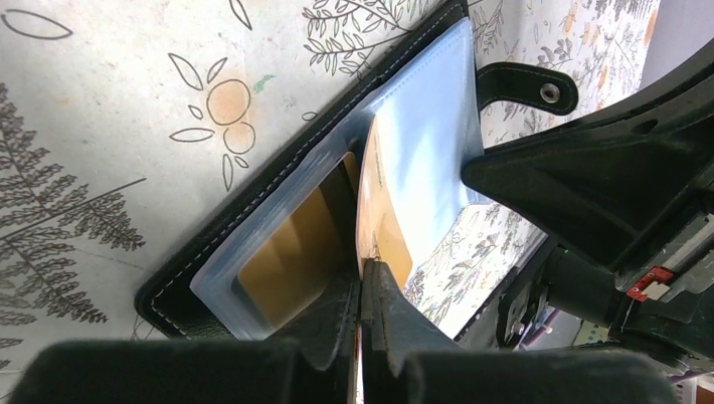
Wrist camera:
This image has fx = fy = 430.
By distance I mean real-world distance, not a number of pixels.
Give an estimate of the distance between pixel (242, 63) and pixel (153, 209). 0.042 metres
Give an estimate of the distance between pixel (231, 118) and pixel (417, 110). 0.074 metres
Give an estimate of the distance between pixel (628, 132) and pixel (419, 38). 0.086 metres
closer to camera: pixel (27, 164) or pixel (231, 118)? Pixel (27, 164), it seems.
